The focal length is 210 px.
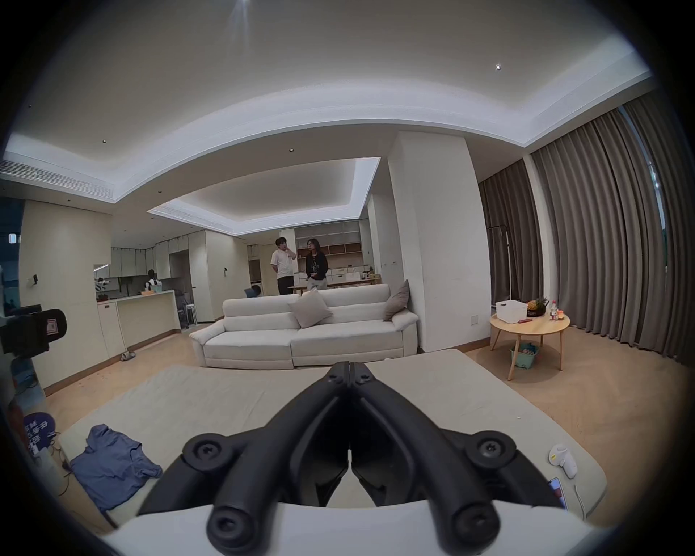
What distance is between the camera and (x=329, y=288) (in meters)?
3.97

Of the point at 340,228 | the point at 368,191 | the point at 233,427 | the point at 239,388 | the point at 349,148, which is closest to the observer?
the point at 233,427

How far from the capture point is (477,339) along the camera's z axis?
1.85 meters

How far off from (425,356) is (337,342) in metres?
1.08

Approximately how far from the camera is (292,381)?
0.96m

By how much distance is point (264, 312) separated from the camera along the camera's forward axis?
2.56 metres

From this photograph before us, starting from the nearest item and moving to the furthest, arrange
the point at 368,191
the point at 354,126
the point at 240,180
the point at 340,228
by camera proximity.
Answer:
the point at 354,126, the point at 240,180, the point at 368,191, the point at 340,228

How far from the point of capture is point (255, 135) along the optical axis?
1.55 m

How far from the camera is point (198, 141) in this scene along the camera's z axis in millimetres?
1517

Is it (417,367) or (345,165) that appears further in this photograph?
(345,165)

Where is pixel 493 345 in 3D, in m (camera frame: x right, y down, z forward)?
(1.523, 0.695, 1.716)

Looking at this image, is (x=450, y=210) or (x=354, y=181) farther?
(x=354, y=181)

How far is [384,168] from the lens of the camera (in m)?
2.65

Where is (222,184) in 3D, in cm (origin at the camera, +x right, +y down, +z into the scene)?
(-209.5, -157.5, 282.2)

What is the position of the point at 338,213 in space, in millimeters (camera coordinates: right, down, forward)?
(-244, -1785, 5456)

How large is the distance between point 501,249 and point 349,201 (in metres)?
3.63

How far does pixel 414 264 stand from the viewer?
1.98 meters

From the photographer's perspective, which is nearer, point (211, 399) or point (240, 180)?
point (211, 399)

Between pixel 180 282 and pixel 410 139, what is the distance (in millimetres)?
6427

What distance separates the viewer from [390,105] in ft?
5.17

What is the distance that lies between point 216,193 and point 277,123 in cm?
229.4

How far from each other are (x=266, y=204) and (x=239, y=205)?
65.6 cm

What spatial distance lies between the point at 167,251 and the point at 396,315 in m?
6.05
